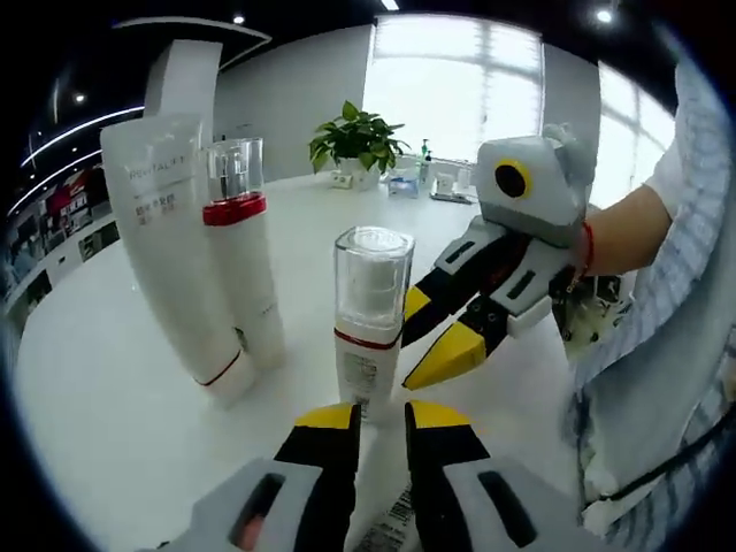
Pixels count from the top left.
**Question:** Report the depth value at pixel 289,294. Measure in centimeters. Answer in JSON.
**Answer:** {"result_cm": 26.2}

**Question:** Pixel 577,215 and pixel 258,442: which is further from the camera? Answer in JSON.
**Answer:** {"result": "pixel 258,442"}

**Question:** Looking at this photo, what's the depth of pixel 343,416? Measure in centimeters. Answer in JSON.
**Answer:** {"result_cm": 9.1}

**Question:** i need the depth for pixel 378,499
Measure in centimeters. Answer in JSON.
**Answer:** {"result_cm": 9.8}

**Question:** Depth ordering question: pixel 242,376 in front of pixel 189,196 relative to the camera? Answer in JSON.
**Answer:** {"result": false}

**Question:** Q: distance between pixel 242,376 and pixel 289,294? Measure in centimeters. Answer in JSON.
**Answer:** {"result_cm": 12.6}

